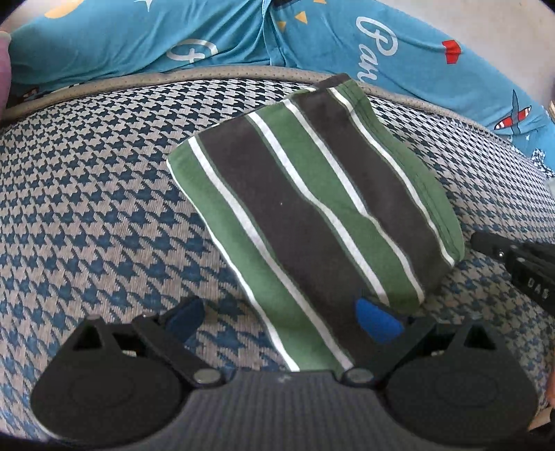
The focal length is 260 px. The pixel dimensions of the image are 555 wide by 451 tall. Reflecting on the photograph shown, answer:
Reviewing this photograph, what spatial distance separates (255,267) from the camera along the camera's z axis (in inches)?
5.97

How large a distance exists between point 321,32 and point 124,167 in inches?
13.23

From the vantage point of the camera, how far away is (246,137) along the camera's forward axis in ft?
0.576

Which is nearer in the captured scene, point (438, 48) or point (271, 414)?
point (271, 414)

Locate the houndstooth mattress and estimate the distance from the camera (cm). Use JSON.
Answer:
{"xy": [86, 194], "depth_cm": 17.6}

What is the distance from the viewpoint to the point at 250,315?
14.9 cm

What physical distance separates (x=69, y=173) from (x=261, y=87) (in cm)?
25.9

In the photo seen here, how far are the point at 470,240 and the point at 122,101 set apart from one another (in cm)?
44.9

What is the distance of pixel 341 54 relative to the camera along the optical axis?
1.068 feet

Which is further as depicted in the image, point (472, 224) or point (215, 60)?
point (215, 60)

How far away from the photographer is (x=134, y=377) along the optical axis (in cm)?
5.2

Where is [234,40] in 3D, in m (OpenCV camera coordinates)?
(-0.070, -0.283, 0.290)

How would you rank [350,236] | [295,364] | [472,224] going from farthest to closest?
[472,224] → [350,236] → [295,364]

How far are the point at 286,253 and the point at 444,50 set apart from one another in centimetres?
50.1

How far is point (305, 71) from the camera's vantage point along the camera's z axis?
331 mm

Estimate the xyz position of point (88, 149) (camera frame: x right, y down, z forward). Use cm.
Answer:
(-20.3, -9.0, 20.2)

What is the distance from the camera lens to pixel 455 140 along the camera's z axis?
1.139 feet

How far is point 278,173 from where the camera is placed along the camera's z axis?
0.173 meters
